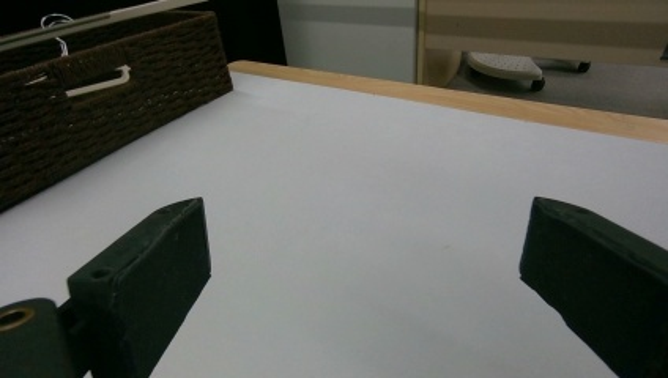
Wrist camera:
The estimated depth of point (x=457, y=167) from the camera is 0.34 m.
Point (x=60, y=300) and point (x=591, y=205) are 0.43 m apart.
For point (x=60, y=300) versus point (x=462, y=166), the deeper object is point (x=462, y=166).
The depth of point (x=359, y=93) is 0.50 m.
In the real scene, point (x=457, y=167) and point (x=359, y=93) are separated by 0.22 m, point to point.
